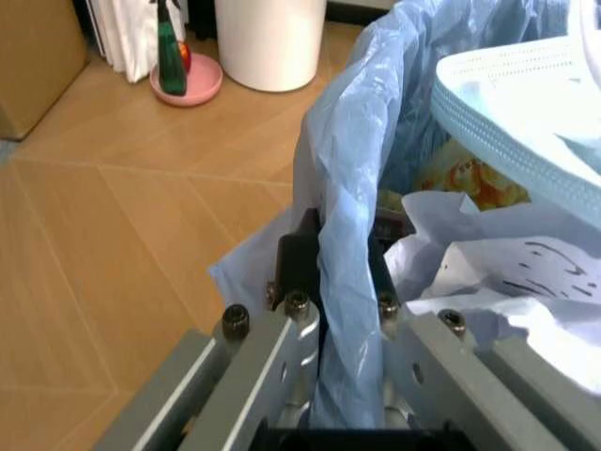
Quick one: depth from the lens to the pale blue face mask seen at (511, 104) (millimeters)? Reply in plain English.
The range from the camera to the pale blue face mask seen at (511, 104) is 114 mm.
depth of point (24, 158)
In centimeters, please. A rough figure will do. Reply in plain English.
In camera coordinates, point (24, 158) has a depth of 70 cm.
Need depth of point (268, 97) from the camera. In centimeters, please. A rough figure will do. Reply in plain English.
In this image, the depth of point (268, 97) is roughly 94 cm.
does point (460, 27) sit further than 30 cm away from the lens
No
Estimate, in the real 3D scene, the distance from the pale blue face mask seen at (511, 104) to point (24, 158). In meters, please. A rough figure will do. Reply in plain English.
The 3D distance between the pale blue face mask seen at (511, 104) and point (24, 158) comes to 0.93 m.
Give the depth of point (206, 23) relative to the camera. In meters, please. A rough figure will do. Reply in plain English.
Point (206, 23) appears at a camera distance of 1.11 m.
